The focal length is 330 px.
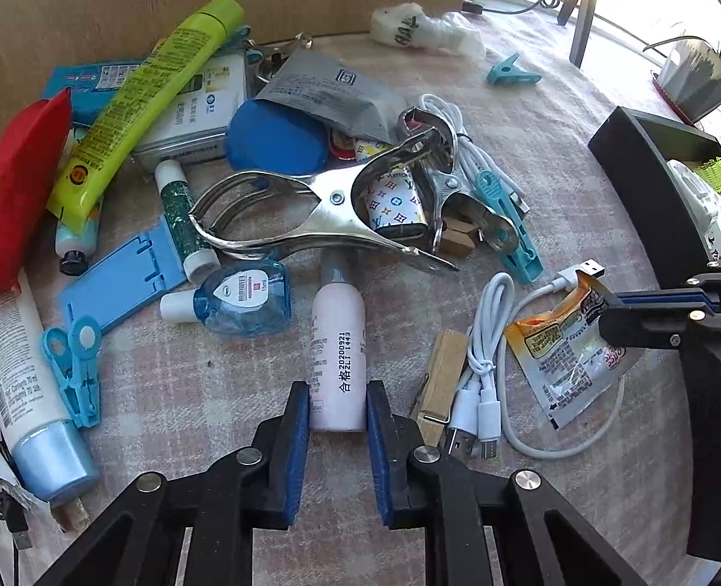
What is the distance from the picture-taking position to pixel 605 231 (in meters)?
0.167

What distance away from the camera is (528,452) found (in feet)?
0.406

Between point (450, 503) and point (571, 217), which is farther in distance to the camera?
point (571, 217)

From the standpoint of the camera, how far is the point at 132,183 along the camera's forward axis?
15.1 centimetres

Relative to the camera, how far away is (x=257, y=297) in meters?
0.119

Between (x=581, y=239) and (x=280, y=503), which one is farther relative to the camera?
(x=581, y=239)

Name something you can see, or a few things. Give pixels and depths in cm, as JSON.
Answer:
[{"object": "small pale pink bottle", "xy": [339, 348], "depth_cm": 11.5}, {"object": "packet", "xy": [560, 353], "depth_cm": 13.1}, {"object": "big steel clamp", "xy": [321, 212], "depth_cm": 11.9}]

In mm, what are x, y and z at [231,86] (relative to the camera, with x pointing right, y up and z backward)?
(-66, 110, -143)

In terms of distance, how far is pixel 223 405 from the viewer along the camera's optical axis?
122mm

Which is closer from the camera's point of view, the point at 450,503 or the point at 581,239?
the point at 450,503

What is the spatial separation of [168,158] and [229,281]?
84mm

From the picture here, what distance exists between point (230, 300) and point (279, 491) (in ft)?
0.242

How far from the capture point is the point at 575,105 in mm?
208

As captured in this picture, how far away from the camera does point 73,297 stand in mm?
123

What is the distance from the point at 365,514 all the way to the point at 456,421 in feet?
0.173

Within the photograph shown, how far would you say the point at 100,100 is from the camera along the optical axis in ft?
0.477

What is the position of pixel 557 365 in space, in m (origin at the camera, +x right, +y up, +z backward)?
(0.091, -0.032, -0.132)

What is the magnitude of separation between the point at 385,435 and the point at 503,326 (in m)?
0.077
